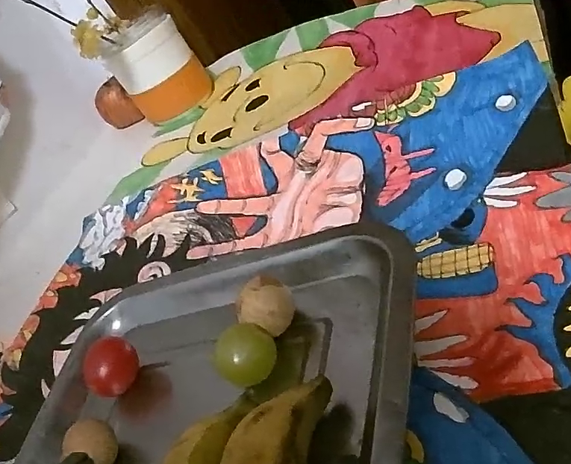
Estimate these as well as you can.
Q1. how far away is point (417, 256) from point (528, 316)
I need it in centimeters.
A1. 6.4 cm

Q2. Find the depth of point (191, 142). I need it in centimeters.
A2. 48.5 cm

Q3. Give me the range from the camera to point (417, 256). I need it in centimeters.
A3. 24.6 cm

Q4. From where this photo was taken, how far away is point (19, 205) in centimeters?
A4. 54.0 cm

